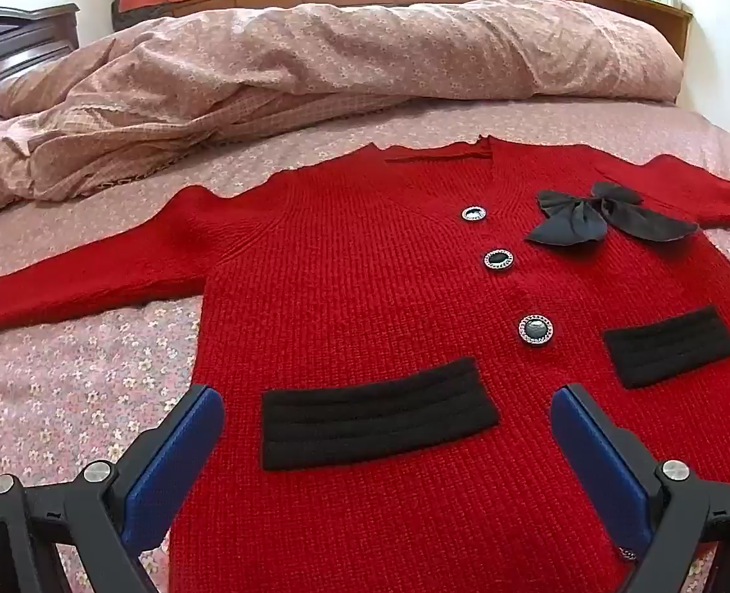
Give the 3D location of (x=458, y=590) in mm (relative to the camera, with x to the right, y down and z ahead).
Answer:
(36, 122, 126)

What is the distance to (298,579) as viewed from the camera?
0.446 ft

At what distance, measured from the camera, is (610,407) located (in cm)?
17.9

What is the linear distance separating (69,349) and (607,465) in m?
0.34

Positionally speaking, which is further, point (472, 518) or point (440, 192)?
point (440, 192)

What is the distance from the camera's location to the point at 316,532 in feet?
0.50

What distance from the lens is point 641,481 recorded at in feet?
0.20

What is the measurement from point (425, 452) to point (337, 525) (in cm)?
5.5

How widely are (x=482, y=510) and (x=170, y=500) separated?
13.1 cm

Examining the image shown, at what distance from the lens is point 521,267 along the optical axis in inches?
10.39

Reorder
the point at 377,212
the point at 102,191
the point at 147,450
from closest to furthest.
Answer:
the point at 147,450, the point at 377,212, the point at 102,191

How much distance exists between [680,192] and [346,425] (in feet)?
1.35

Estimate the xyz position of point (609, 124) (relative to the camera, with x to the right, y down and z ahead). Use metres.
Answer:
(0.390, -0.272, 0.499)

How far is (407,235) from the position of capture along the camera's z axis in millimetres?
307

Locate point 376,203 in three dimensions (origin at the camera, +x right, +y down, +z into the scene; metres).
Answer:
(0.010, -0.083, 0.348)

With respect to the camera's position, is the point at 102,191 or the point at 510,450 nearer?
the point at 510,450

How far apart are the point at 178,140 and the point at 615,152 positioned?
2.000ft

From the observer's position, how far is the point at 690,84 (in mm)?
1250

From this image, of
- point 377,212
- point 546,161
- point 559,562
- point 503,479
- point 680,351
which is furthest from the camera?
point 546,161

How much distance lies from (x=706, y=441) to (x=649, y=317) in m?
0.10

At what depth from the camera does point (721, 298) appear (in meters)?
0.21

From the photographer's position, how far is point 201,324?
0.813 ft
